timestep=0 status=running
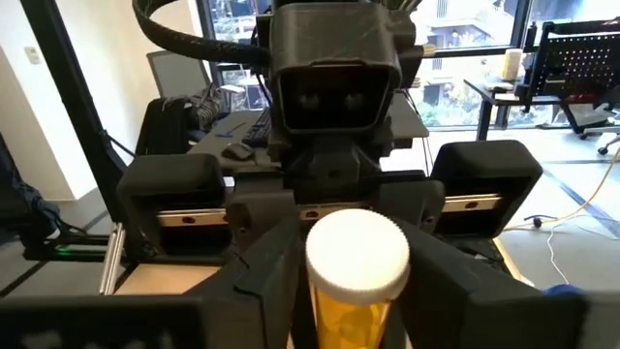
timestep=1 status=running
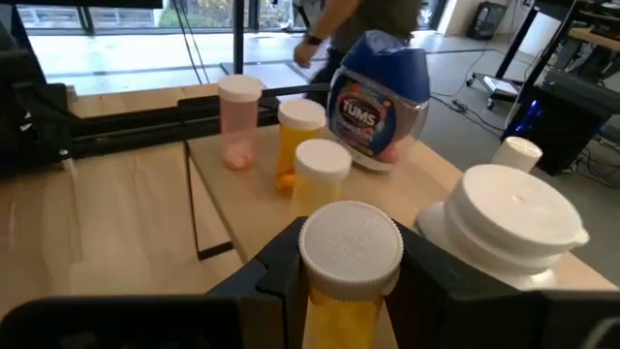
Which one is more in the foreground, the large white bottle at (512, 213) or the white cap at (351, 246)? the white cap
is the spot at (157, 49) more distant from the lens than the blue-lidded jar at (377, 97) yes
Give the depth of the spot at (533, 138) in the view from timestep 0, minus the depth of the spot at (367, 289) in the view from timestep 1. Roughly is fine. 10 feet
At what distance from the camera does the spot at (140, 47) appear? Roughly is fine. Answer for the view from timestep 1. 9 feet
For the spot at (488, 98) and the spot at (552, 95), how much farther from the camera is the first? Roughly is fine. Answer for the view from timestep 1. 3 feet
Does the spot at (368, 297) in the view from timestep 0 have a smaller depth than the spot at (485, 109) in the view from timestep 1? yes
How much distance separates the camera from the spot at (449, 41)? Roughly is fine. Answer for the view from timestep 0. 10 feet
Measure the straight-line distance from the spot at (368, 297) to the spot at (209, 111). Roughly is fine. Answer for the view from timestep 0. 9 feet
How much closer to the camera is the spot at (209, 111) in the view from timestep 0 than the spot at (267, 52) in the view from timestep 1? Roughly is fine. 2 feet
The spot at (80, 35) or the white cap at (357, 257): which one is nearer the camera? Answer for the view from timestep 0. the white cap at (357, 257)
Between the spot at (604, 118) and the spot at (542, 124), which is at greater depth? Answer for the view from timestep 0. the spot at (542, 124)
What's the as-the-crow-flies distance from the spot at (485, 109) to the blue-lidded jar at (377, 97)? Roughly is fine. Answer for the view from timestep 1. 10 feet
